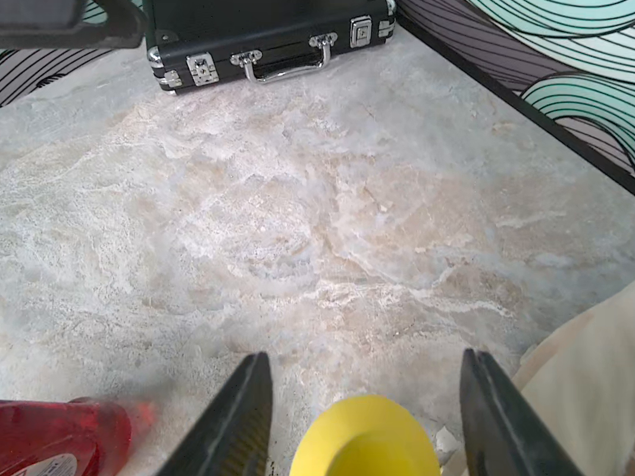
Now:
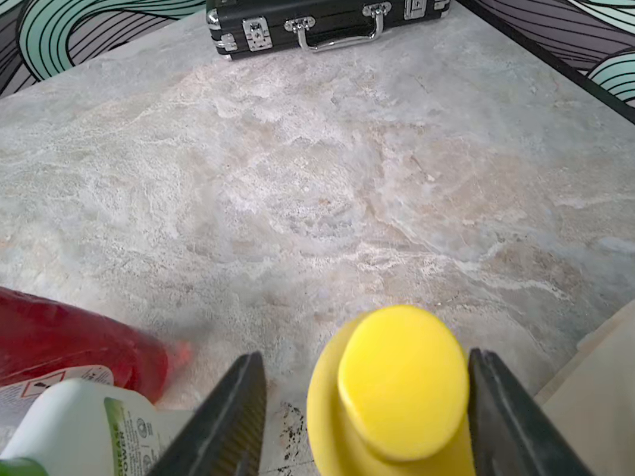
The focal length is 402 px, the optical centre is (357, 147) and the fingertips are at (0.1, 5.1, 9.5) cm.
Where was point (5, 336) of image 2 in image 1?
out of view
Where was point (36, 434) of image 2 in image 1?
out of view
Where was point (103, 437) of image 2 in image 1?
out of view
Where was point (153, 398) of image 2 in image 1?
[118, 466]
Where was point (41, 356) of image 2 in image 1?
[1, 463]
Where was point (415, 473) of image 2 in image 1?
out of view
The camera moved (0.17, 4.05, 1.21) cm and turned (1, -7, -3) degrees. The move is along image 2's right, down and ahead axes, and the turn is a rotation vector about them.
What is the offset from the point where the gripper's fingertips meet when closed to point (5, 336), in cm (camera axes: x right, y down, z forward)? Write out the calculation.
Match in image 1: out of view, so can't triangulate
Depth ≈ 18.0 cm
Right of the camera ≈ -15.9 cm
Down from the camera ≈ 7.9 cm
From the fingertips = (right, down, depth) - fingertips = (-15.9, 7.9, 18.0) - (0.1, 5.1, 9.5) = (-16.0, 2.8, 8.5) cm
Would closing now pinch that exact spot? no
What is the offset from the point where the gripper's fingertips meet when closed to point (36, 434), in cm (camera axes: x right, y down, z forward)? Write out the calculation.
Match in image 1: out of view, so can't triangulate
Depth ≈ 14.9 cm
Right of the camera ≈ -12.0 cm
Down from the camera ≈ 10.0 cm
From the fingertips = (right, down, depth) - fingertips = (-12.0, 10.0, 14.9) - (0.1, 5.1, 9.5) = (-12.1, 4.9, 5.4) cm
Would closing now pinch that exact spot? no
